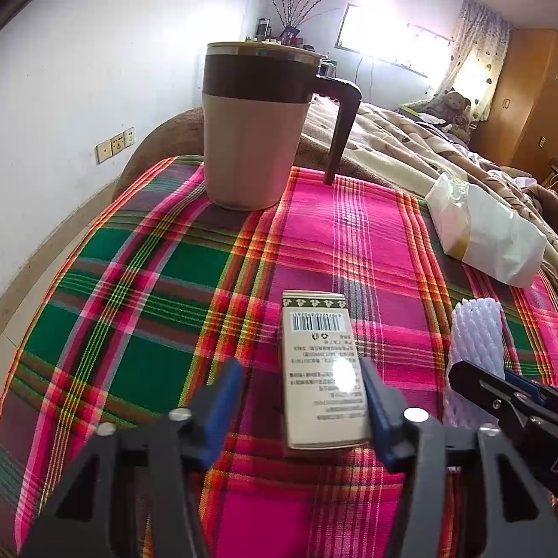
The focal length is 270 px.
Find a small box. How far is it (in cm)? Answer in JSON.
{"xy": [325, 404], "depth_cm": 8.8}
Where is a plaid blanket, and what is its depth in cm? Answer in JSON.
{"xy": [172, 285], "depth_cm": 14.3}
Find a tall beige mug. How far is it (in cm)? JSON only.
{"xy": [258, 88], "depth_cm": 12.9}
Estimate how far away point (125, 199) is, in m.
0.187
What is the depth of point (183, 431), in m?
0.067
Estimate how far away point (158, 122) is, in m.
1.033
